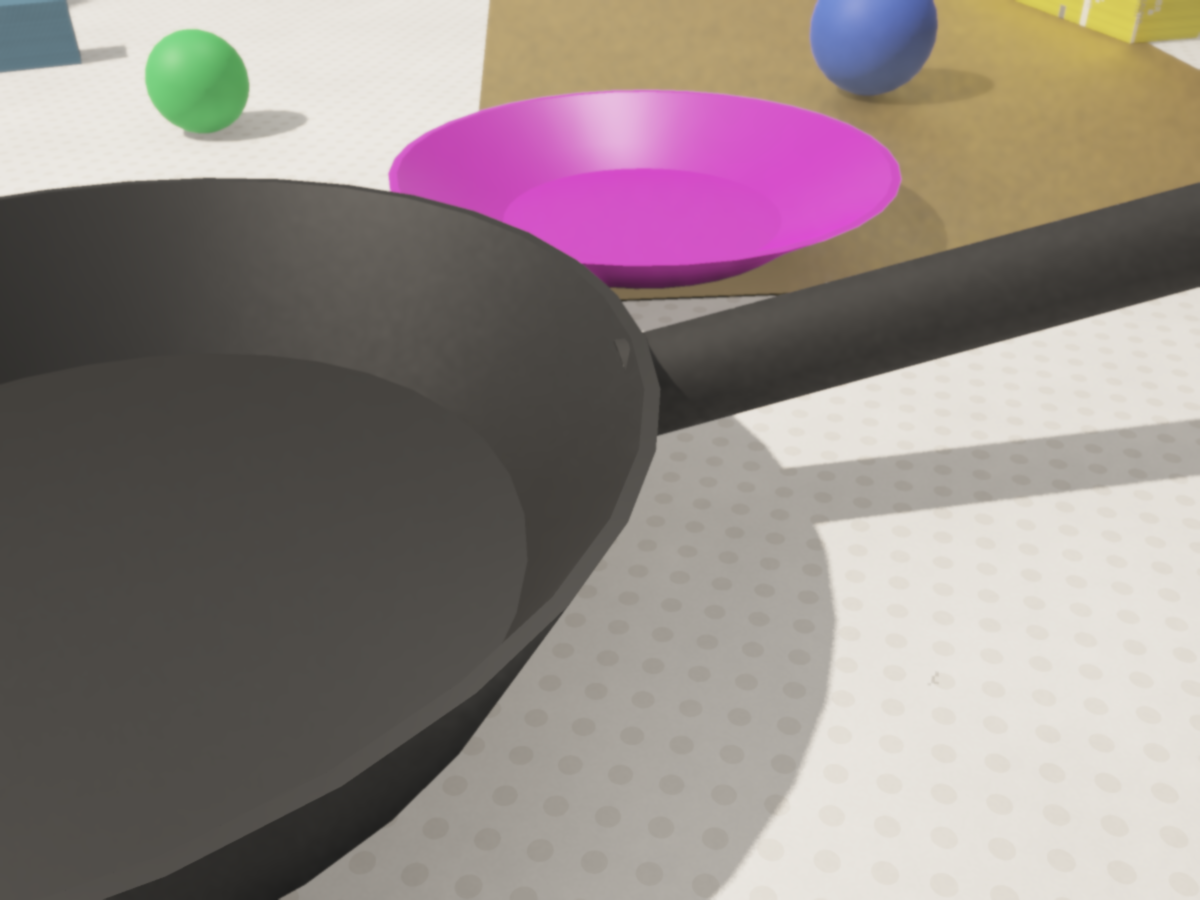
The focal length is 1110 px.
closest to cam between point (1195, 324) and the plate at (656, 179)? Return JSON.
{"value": "point (1195, 324)"}
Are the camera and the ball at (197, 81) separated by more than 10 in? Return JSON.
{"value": true}
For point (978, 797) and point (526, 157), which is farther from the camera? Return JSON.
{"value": "point (526, 157)"}
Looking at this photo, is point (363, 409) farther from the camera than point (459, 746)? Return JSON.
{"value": true}
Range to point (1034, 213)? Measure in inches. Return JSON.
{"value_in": 15.5}
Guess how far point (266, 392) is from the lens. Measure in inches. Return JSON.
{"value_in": 11.4}
